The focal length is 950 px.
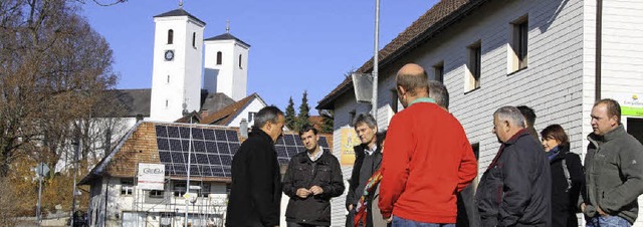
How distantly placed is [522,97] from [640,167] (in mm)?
10775

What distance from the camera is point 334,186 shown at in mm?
11469

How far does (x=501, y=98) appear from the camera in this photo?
65.4 ft

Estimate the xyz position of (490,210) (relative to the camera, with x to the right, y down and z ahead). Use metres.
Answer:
(1.36, 0.78, 7.61)

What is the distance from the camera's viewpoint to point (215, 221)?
61844mm

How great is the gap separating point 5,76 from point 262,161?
34.2 meters

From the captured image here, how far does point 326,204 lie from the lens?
37.7 ft

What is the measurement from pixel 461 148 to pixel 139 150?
6542 centimetres

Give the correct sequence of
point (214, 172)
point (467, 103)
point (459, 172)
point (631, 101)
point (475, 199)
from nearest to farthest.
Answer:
point (459, 172) → point (475, 199) → point (631, 101) → point (467, 103) → point (214, 172)

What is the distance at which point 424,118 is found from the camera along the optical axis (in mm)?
6109

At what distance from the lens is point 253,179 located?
27.1ft

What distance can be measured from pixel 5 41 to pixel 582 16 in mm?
25778

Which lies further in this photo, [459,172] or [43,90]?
[43,90]

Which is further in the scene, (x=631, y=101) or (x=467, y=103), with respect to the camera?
(x=467, y=103)

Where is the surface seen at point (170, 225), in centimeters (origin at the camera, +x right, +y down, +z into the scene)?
(-1148, 850, 7194)

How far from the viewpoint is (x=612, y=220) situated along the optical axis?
8.15m

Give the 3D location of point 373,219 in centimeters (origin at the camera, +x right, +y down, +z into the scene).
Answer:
(44, 91, 812)

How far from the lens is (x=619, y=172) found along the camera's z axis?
8188 millimetres

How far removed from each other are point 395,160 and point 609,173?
3.03m

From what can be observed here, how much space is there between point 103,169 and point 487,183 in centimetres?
6337

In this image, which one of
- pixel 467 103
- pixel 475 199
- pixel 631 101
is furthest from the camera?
pixel 467 103

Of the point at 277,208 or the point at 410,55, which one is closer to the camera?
the point at 277,208

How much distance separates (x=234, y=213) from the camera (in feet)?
27.2
